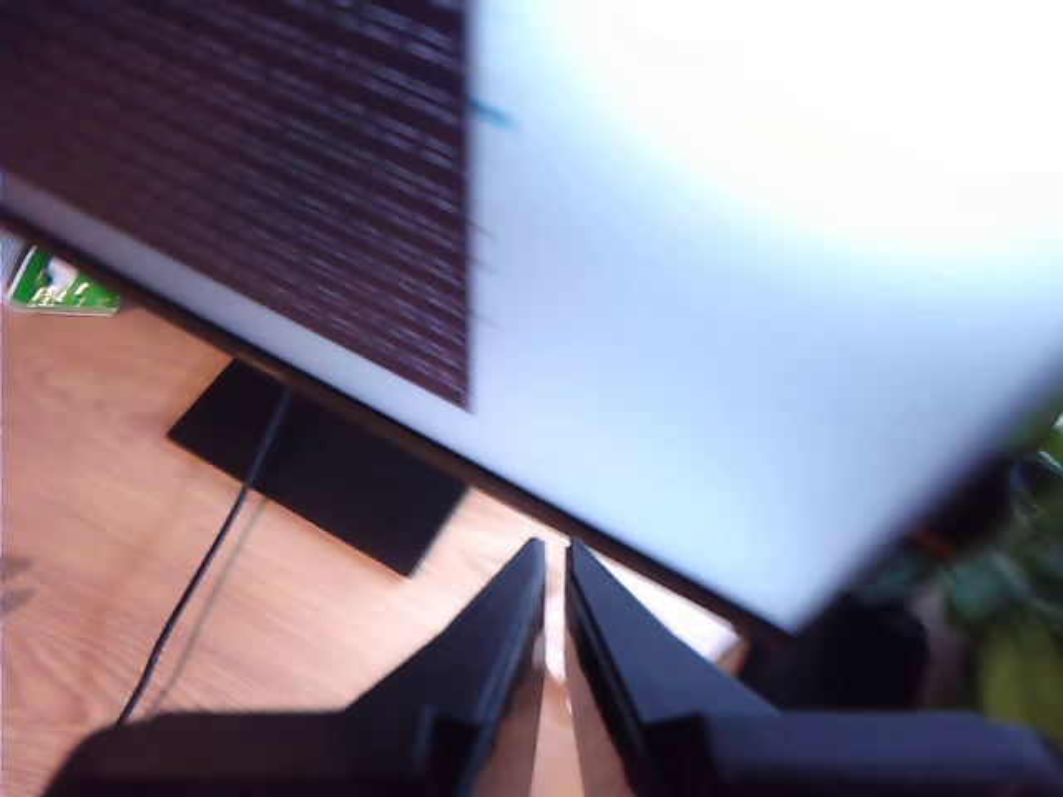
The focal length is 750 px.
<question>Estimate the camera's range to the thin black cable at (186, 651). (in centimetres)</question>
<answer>Around 41.7 centimetres</answer>
